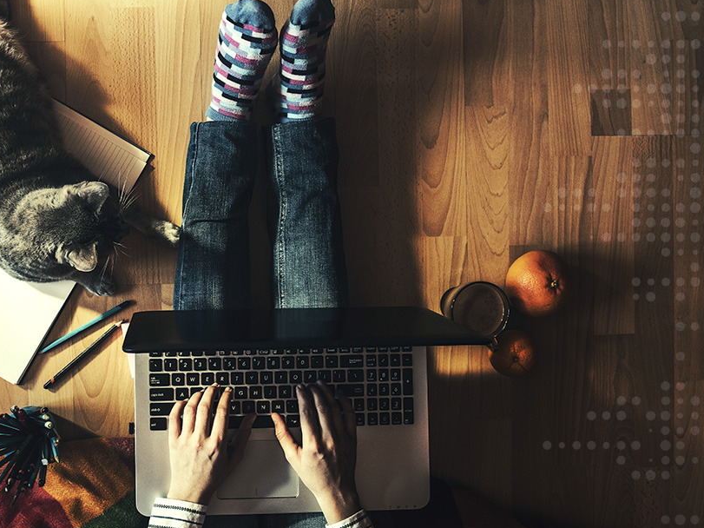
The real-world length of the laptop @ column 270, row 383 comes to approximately 45.0 cm.
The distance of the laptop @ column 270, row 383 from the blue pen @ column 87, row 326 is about 31.1 cm.
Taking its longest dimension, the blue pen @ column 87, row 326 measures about 16.0 cm.
